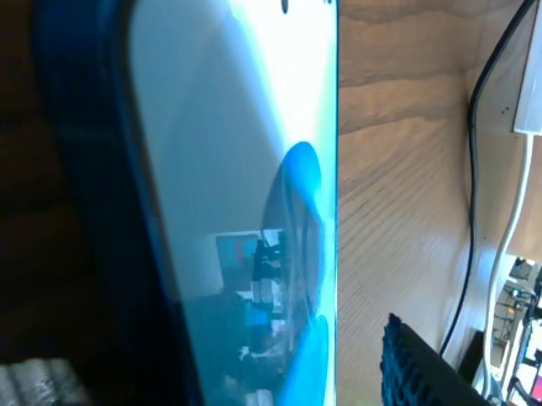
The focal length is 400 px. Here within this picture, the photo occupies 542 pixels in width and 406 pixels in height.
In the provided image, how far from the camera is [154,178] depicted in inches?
2.44

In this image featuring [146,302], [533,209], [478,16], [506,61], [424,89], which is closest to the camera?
[146,302]

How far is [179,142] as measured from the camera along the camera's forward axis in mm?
64

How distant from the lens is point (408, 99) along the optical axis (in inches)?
6.00

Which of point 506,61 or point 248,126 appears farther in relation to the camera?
point 506,61

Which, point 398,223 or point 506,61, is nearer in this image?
point 398,223

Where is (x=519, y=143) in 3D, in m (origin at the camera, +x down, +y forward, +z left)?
(-0.064, 0.410, -0.269)

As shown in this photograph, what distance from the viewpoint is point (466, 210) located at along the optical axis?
28.7 centimetres

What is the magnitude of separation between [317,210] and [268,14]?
0.050 metres

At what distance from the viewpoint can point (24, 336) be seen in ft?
0.210

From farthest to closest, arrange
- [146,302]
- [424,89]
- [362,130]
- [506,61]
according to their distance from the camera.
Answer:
[506,61] → [424,89] → [362,130] → [146,302]

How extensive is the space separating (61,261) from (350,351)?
0.139 metres

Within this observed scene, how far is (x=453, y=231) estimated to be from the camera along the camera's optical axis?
27.1cm

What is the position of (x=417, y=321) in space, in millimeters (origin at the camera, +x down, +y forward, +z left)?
(78, 256, -97)

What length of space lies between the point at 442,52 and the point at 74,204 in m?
0.163

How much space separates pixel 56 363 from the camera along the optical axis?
6.9 cm

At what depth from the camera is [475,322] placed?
1.669 ft

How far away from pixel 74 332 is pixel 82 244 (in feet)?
0.051

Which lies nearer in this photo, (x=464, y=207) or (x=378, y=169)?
(x=378, y=169)

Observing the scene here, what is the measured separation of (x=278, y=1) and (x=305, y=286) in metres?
0.068

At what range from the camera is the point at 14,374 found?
0.064 m

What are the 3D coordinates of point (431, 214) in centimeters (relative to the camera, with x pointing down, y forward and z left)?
(0.6, 21.8, -9.0)

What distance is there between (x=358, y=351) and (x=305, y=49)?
143 mm
